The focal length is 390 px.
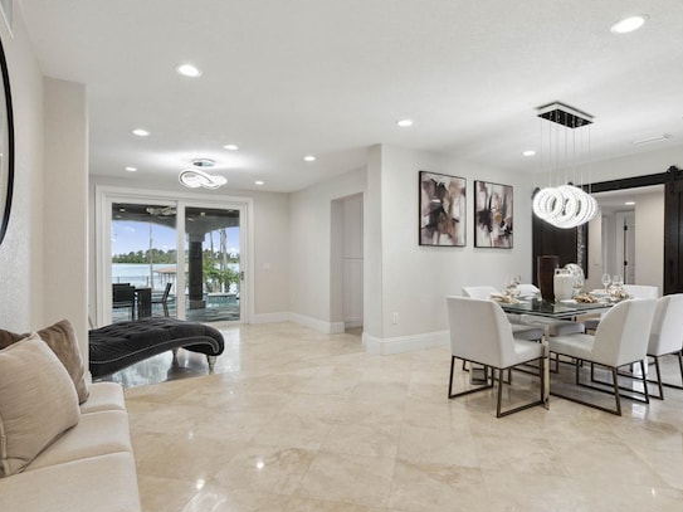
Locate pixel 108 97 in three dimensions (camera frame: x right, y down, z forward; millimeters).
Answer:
(-1947, -1324, 3296)

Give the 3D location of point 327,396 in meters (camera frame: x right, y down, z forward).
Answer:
(-0.12, 1.21, 3.37)

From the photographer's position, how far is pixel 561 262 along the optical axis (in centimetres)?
632

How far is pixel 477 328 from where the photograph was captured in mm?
3034

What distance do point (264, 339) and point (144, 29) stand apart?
4.43m

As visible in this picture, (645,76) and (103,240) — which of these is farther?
(103,240)

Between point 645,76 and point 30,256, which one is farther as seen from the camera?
point 645,76

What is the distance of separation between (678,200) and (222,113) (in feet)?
17.9

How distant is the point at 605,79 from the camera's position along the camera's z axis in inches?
121

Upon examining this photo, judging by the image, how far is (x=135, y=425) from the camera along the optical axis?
2.80 metres

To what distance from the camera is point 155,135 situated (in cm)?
432

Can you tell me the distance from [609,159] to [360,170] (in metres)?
3.50

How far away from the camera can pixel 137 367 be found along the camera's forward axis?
4.41 metres

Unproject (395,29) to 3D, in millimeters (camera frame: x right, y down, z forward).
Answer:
(323, -1356, 2374)

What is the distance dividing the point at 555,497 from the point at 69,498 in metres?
2.07

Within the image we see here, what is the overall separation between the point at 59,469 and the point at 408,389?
2.76 meters

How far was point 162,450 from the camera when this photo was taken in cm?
243

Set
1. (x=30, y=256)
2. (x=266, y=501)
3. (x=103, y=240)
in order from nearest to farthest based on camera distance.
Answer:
(x=266, y=501)
(x=30, y=256)
(x=103, y=240)

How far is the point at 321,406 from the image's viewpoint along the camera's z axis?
10.3 ft

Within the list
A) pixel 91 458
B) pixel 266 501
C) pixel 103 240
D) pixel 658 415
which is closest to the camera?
pixel 91 458

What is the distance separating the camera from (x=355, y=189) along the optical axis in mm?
5971

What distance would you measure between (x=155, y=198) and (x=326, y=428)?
5406 mm

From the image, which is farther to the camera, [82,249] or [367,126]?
[367,126]
